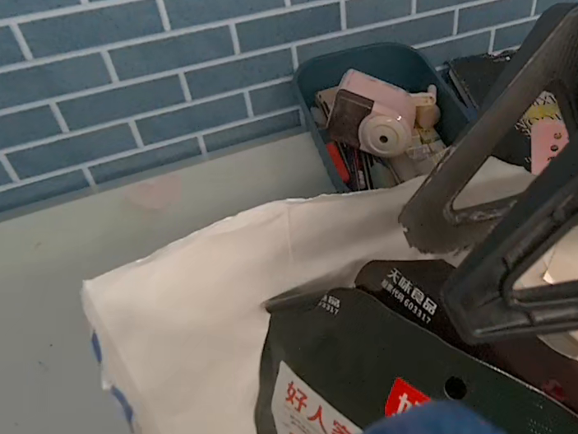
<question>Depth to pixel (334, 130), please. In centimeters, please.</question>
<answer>57.1 cm.</answer>
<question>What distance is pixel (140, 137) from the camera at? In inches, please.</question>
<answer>25.9 in.</answer>
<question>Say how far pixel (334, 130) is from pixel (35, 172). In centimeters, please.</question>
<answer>30.7 cm.</answer>
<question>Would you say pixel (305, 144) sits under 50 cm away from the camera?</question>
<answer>No.</answer>
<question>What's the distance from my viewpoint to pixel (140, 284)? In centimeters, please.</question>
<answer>19.4 cm.</answer>
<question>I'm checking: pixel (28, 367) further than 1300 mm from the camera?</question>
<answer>No.</answer>
